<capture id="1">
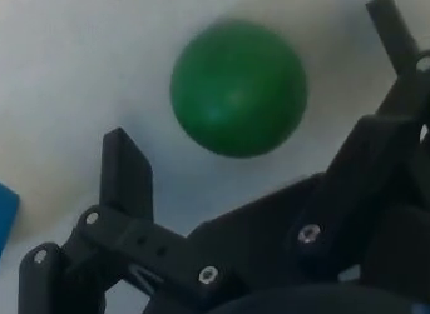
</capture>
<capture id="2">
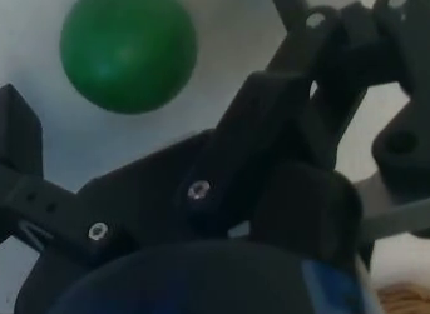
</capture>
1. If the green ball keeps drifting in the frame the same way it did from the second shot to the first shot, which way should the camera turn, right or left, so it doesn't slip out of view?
right
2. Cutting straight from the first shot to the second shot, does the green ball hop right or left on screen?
left
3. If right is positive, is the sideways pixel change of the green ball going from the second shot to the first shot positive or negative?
positive
